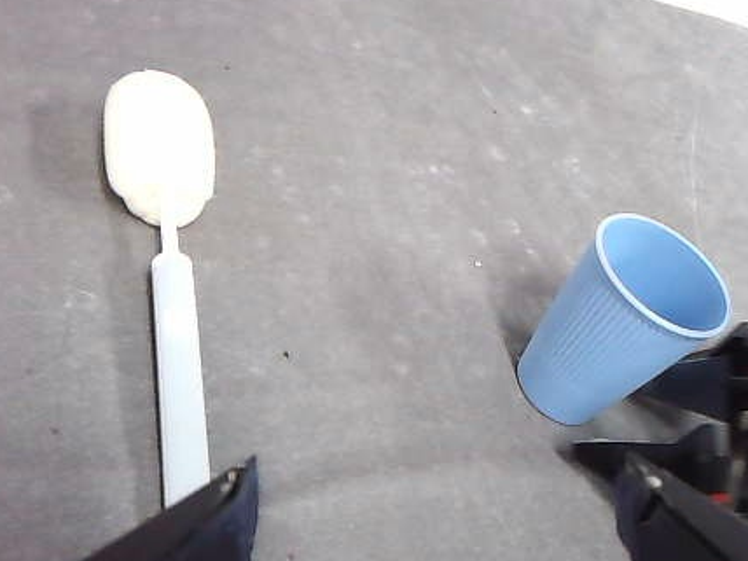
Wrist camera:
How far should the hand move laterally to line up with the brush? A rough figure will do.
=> Just about 5 in to the left.
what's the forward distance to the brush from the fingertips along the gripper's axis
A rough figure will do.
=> The brush is 8 in ahead.
